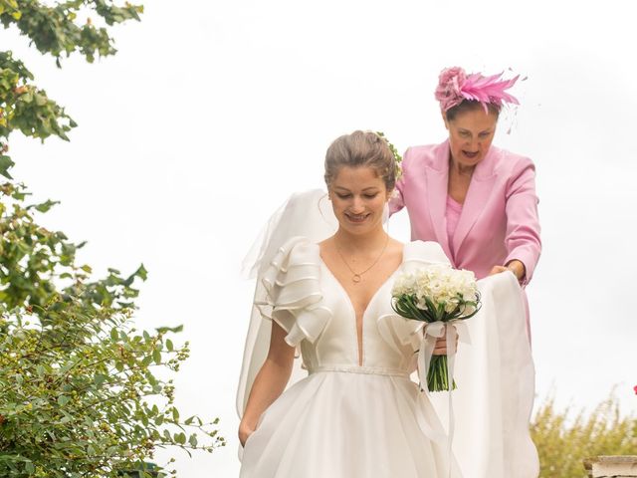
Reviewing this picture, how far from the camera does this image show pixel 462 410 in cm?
827

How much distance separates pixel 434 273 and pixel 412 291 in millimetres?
113

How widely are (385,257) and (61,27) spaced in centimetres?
949

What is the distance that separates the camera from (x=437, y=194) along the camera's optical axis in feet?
34.1

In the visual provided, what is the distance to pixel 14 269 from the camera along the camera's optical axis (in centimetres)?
1551

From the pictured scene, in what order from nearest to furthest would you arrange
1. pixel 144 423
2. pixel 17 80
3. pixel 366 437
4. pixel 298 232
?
pixel 366 437, pixel 298 232, pixel 144 423, pixel 17 80

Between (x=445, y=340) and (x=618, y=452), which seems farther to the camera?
(x=618, y=452)

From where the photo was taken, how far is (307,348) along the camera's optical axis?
8.00 m

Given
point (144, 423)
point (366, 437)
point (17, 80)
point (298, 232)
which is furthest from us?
point (17, 80)

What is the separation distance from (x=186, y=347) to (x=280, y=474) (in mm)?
3442

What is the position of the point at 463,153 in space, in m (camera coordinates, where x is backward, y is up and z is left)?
(-10.25, 0.47, -0.80)

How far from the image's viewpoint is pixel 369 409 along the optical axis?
25.0 ft

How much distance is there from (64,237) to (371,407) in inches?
328

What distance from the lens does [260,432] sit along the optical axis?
787 centimetres

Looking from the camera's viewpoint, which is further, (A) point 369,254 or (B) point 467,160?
(B) point 467,160

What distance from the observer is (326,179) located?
796cm

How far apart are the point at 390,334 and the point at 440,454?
56cm

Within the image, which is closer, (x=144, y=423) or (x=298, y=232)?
(x=298, y=232)

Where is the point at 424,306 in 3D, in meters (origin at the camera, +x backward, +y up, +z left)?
(-7.34, -0.27, -0.42)

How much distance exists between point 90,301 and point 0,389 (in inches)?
158

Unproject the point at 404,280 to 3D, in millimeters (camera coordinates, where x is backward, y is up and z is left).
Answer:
(-7451, -166, -346)

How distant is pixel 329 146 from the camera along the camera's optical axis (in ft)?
26.4

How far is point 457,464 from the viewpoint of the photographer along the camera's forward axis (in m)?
7.81
